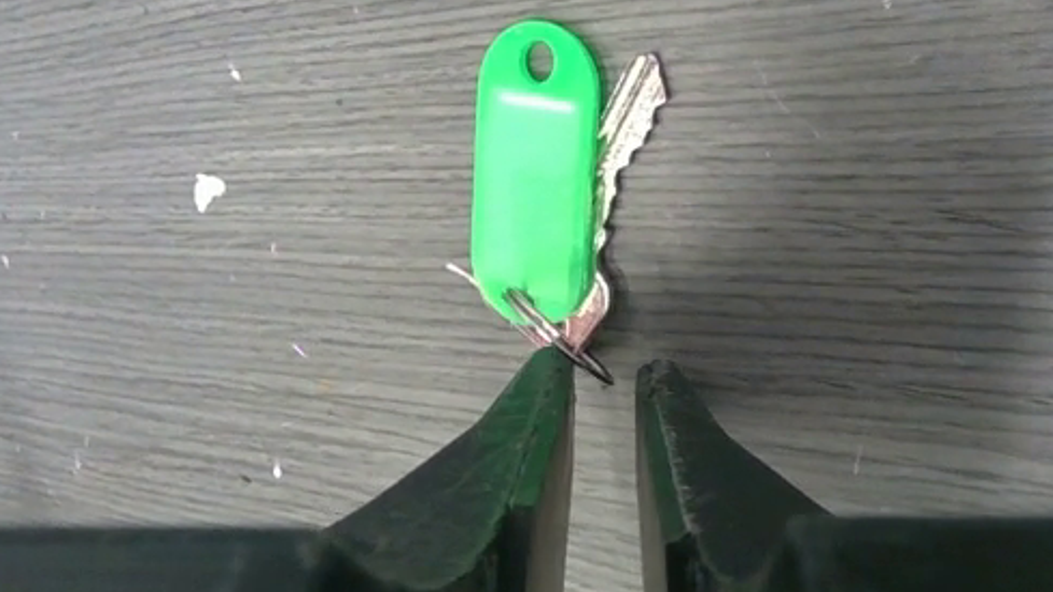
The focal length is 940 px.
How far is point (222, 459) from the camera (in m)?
0.212
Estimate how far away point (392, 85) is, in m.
0.160
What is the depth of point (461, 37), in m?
0.150
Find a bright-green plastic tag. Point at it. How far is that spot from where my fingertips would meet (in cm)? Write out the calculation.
Where the fingertips would meet: pixel (600, 381), depth ≈ 14.9 cm
Bright-green plastic tag: pixel (539, 115), depth ≈ 14.1 cm
Forward = object depth - fingertip depth = 14.1 - 14.9 = -0.8 cm
Right of the fingertips ≈ -0.9 cm
Down from the fingertips ≈ -4.1 cm
Total distance = √(forward² + right² + down²) = √((-0.8)² + (-0.9)² + (-4.1)²) = 4.3 cm
